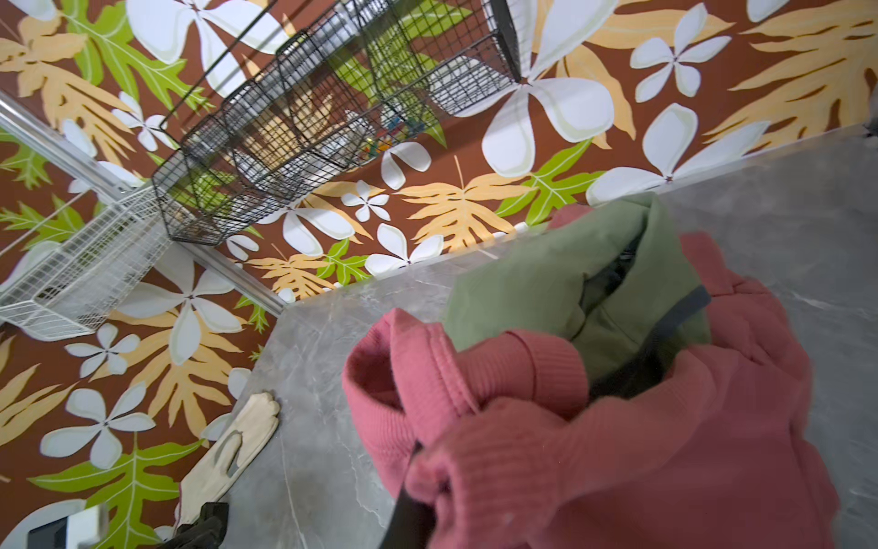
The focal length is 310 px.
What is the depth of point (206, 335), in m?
0.766
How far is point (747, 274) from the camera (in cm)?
34.4
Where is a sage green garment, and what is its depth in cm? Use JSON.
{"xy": [526, 290], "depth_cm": 26.2}
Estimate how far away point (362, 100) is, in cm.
45.9
